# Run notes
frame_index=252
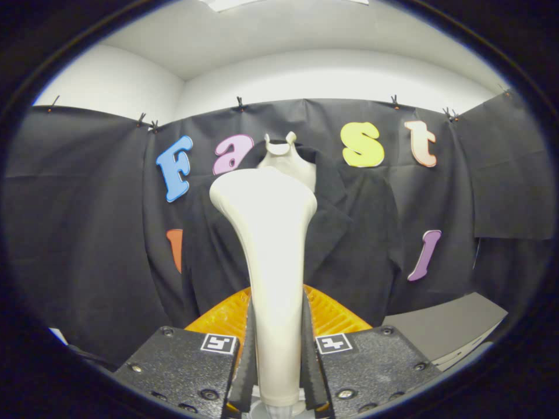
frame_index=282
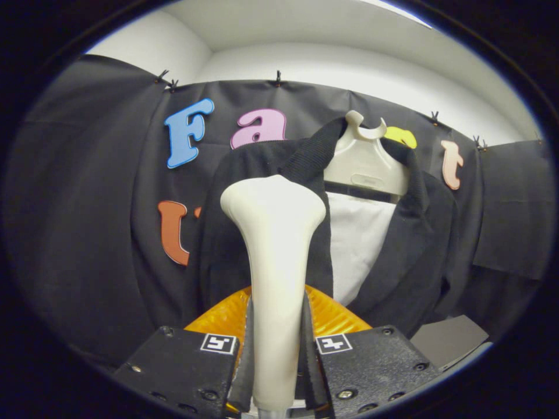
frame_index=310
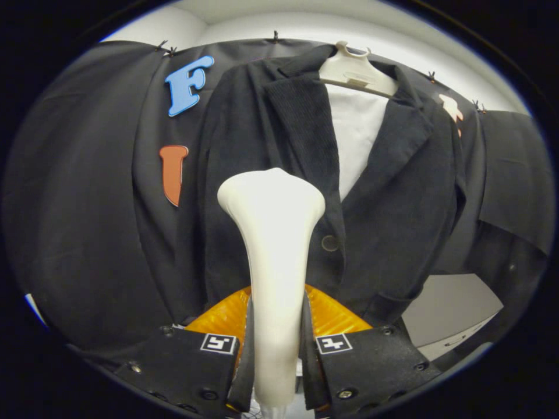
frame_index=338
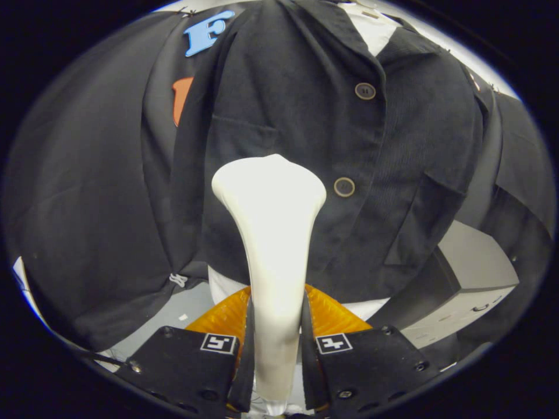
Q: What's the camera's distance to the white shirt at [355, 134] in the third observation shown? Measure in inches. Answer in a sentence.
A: The white shirt at [355, 134] in the third observation shown appears at a camera distance of 6.5 inches.
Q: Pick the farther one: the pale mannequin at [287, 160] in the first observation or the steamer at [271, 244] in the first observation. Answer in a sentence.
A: Between the pale mannequin at [287, 160] in the first observation and the steamer at [271, 244] in the first observation, the object deeper in the scene is the pale mannequin.
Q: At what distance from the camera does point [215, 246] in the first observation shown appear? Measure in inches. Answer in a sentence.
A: The range from the camera to point [215, 246] in the first observation shown is 9.7 inches.
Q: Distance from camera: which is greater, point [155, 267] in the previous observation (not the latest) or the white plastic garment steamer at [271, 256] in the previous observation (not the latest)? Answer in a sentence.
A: In terms of distance to the camera, between point [155, 267] in the previous observation (not the latest) and the white plastic garment steamer at [271, 256] in the previous observation (not the latest) the larger belongs to point [155, 267] in the previous observation (not the latest).
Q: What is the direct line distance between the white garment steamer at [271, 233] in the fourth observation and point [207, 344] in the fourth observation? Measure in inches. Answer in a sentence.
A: A straight line from the white garment steamer at [271, 233] in the fourth observation to point [207, 344] in the fourth observation would be 3.2 inches long.
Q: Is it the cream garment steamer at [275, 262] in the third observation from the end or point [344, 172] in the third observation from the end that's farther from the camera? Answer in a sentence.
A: Between the cream garment steamer at [275, 262] in the third observation from the end and point [344, 172] in the third observation from the end, the greater distance from the camera belongs to point [344, 172] in the third observation from the end.
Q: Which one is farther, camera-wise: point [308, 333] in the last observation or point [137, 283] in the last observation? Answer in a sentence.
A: Comparing how far point [308, 333] in the last observation and point [137, 283] in the last observation are from the camera, the farther is point [137, 283] in the last observation.
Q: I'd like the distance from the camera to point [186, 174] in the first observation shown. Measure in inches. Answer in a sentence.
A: The range from the camera to point [186, 174] in the first observation shown is 25.9 inches.
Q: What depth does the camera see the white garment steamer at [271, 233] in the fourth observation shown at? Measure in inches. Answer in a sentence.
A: Seen from the camera, the white garment steamer at [271, 233] in the fourth observation shown lies at a depth of 4.5 inches.
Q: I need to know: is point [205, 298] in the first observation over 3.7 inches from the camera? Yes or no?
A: Yes.
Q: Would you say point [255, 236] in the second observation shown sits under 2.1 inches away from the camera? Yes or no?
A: No.
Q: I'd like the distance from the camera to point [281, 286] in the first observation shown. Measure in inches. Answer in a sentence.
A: The distance from the camera to point [281, 286] in the first observation shown is 4.1 inches.
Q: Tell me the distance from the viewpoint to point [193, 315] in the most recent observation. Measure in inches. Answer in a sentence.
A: From where the picture was taken, point [193, 315] in the most recent observation is about 26.1 inches away.
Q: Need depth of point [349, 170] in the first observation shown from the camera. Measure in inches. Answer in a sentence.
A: Relative to the camera, point [349, 170] in the first observation shown sits at a depth of 11.6 inches.
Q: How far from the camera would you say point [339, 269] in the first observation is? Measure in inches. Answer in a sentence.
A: Point [339, 269] in the first observation lies at roughly 9.7 inches from the camera.
